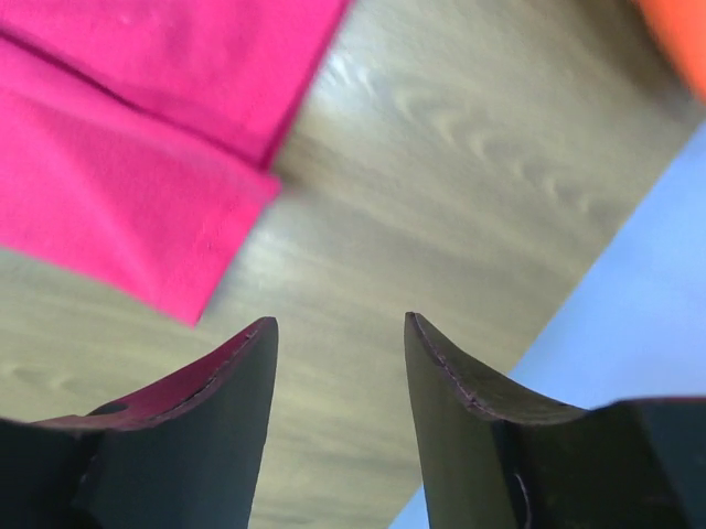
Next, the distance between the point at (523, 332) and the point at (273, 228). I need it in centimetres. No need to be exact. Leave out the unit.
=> 17
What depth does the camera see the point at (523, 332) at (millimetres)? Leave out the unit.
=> 277
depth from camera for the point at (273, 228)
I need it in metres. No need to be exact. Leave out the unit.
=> 0.22
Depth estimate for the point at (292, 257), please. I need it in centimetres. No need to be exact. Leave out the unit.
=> 23
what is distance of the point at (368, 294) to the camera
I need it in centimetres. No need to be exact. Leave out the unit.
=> 25
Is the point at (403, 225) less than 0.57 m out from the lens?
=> Yep
